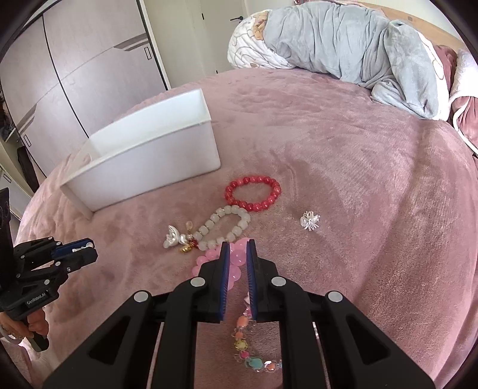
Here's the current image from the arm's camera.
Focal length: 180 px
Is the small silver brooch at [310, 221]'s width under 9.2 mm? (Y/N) N
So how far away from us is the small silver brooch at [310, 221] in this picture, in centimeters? About 17.9 cm
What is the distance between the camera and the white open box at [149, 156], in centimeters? About 23.7 cm
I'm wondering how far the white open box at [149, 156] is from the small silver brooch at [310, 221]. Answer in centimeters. About 22.7 cm
